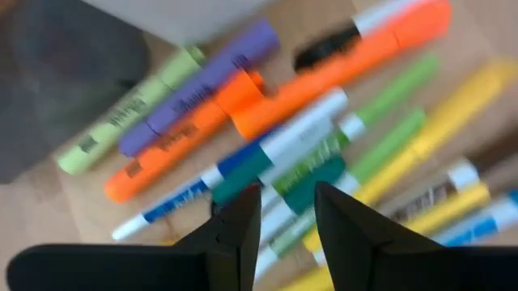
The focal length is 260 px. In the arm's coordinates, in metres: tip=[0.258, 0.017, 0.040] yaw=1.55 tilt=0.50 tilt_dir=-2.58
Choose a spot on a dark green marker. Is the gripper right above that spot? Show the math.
Dark green marker: at (304, 179)
Going straight down, the gripper lands at: (298, 184)
Gap right in the image ~ 0.003 m
Gap up in the image ~ 0.003 m
Image right, in the arm's axes = (cos(yaw), sin(yaw)) = (cos(1.55), sin(1.55)) = (0.021, 1.000)
Image up, in the arm's axes = (-sin(yaw), cos(yaw)) = (-1.000, 0.021)
Move = gap right * image right + gap up * image up = 0.003 * (0.021, 1.000) + 0.003 * (-1.000, 0.021) = (-0.003, 0.003) m
New position = tip + move = (0.258, 0.017) + (-0.003, 0.003) = (0.255, 0.020) m
Distance to move = sqrt((-0.003)**2 + 0.003**2) = 0.004 m
Lined up (within 0.02 m)? 0.004 < 0.02, so yes
